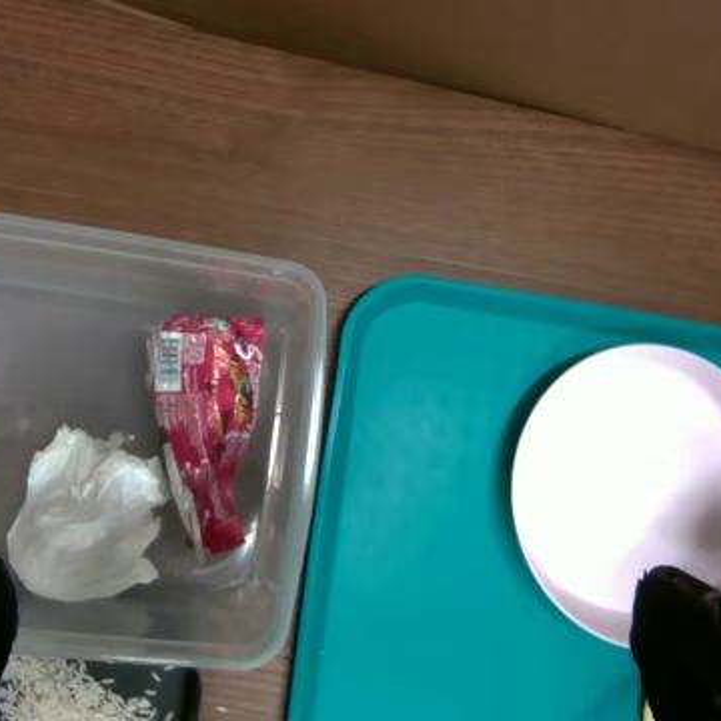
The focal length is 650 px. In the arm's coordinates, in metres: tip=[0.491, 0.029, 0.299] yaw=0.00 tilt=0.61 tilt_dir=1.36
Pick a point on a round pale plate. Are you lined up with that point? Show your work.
Round pale plate: pixel (647, 471)
Going straight down, the gripper lands at: (248, 488)
Error right in the image ≈ 0.260 m
Error up in the image ≈ 0.011 m
Image right, in the arm's axes = (cos(yaw), sin(yaw)) = (cos(0.00), sin(0.00)) = (1.000, 0.000)
Image up, in the arm's axes = (-sin(yaw), cos(yaw)) = (0.000, 1.000)
Move = error right * image right + error up * image up = 0.260 * (1.000, 0.000) + 0.011 * (0.000, 1.000) = (0.260, 0.011) m
Goal = tip + move = (0.491, 0.029) + (0.260, 0.011) = (0.751, 0.040) m
Distance to move = sqrt(0.260^2 + 0.011^2) = 0.260 m
Lined up (within 0.02 m)? 0.260 >= 0.02, so no
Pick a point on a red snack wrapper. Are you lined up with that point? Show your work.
Red snack wrapper: pixel (207, 349)
Going straight down, the gripper lands at: (248, 488)
Error right in the image ≈ -0.027 m
Error up in the image ≈ 0.079 m
Image right, in the arm's axes = (cos(yaw), sin(yaw)) = (cos(0.00), sin(0.00)) = (1.000, 0.000)
Image up, in the arm's axes = (-sin(yaw), cos(yaw)) = (0.000, 1.000)
Move = error right * image right + error up * image up = -0.027 * (1.000, 0.000) + 0.079 * (0.000, 1.000) = (-0.027, 0.079) m
Goal = tip + move = (0.491, 0.029) + (-0.027, 0.079) = (0.464, 0.108) m
Distance to move = sqrt((-0.027)^2 + 0.079^2) = 0.083 m
Lined up (within 0.02 m)? 0.083 >= 0.02, so no
